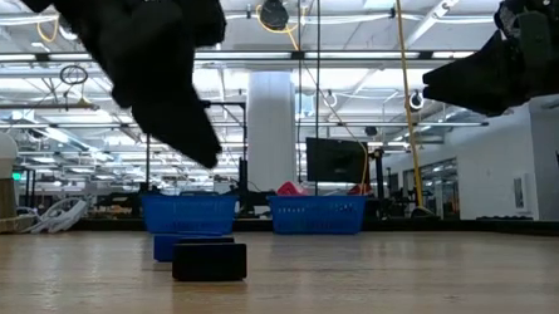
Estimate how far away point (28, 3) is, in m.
0.346
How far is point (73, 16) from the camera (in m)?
0.326
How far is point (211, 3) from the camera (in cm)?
33.0
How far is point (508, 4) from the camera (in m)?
0.428
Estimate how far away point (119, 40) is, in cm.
24.8
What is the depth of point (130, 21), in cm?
25.0
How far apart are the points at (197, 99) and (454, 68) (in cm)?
29.5
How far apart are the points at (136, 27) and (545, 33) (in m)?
0.345
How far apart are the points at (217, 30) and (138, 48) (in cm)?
12.2
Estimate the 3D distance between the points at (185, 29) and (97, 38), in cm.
5.8
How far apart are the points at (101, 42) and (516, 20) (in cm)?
35.4
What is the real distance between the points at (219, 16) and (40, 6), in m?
0.162
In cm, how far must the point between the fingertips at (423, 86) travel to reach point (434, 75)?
3.2
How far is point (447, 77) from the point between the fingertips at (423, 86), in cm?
4.1
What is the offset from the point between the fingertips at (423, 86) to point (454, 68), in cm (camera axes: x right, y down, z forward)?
1.1, -1.0, -4.4
